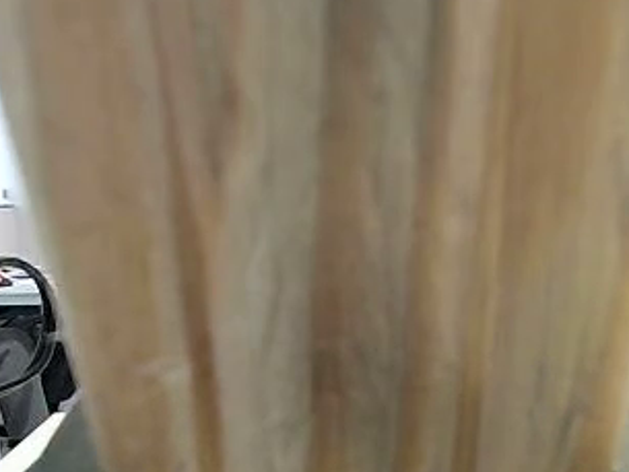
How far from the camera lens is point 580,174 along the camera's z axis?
0.050 metres

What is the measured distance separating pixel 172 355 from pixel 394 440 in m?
0.022

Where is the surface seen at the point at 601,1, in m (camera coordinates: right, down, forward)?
(0.021, -0.017, 0.047)

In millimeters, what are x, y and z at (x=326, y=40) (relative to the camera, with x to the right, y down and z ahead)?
(1, -14, 49)

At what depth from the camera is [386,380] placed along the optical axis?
0.055m

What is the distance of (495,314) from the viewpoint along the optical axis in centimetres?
5.3

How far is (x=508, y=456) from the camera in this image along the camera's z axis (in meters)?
0.055

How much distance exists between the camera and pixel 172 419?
57 millimetres

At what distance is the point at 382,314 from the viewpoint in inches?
2.13

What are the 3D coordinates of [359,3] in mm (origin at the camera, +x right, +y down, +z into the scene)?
(3, -17, 48)

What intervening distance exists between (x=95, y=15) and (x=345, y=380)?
0.115ft

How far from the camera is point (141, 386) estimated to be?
0.056 m

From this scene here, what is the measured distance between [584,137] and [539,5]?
0.010 meters

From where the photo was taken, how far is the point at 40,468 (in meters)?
0.066

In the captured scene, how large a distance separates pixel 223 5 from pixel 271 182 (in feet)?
0.043

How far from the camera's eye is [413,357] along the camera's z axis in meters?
0.054
